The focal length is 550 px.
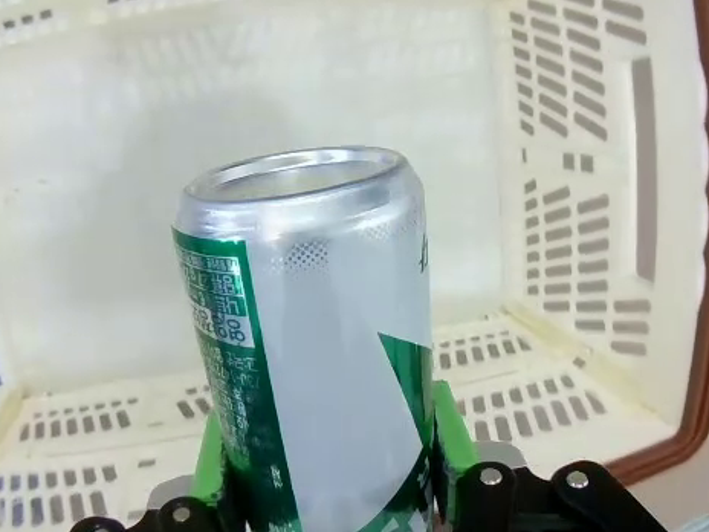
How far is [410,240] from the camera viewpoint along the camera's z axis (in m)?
0.104

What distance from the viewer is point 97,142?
1.048ft

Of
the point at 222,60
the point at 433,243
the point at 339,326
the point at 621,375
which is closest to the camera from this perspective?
the point at 339,326

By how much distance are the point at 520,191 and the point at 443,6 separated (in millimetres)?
135

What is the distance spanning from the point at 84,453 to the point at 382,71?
0.297m

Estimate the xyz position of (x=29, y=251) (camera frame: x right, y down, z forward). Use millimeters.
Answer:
(-214, -11, 324)

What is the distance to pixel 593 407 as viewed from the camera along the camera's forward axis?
26.9 cm

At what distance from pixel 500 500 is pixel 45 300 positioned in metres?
0.334

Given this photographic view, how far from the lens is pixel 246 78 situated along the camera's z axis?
331 millimetres

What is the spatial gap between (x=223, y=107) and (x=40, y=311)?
0.605ft

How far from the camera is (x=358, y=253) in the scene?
0.097m

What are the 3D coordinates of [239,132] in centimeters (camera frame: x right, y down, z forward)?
(-7.2, -8.5, 33.8)

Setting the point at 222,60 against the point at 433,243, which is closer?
the point at 222,60

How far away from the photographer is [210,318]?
103 millimetres

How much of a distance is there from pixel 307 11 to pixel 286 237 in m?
0.284

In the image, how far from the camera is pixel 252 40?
326 mm

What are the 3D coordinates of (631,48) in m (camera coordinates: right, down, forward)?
(0.133, -0.103, 0.228)

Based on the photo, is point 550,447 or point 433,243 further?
point 433,243

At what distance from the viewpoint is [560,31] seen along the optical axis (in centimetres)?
28.2

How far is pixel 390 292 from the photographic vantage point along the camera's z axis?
10.2 centimetres

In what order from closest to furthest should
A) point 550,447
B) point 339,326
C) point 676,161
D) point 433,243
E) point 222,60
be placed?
point 339,326 < point 676,161 < point 550,447 < point 222,60 < point 433,243

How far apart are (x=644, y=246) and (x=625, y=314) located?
4.1 centimetres

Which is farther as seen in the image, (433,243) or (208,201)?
(433,243)
